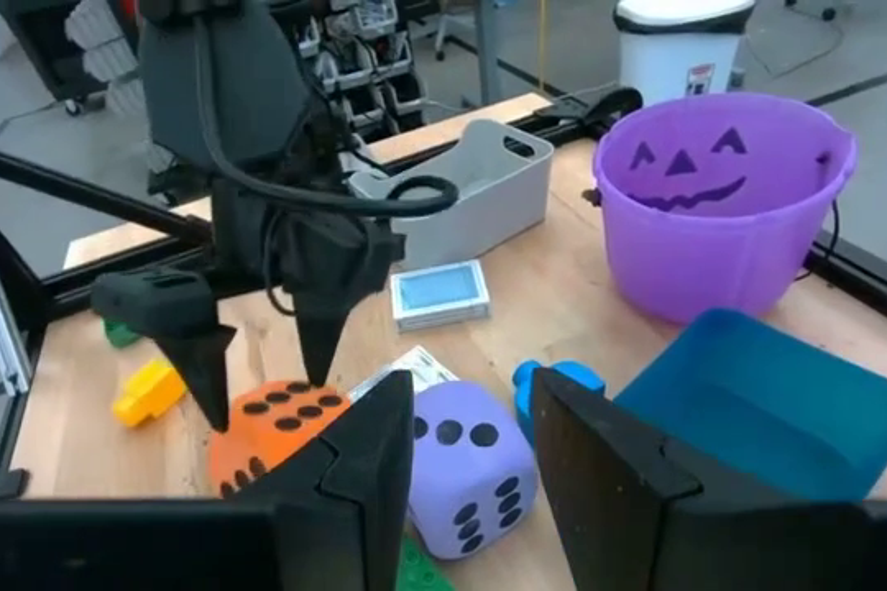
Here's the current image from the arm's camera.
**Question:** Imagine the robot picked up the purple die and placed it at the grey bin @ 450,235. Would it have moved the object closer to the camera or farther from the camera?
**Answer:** farther

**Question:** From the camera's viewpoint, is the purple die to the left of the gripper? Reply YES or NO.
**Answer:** NO

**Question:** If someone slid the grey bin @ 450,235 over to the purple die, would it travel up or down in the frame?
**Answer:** down

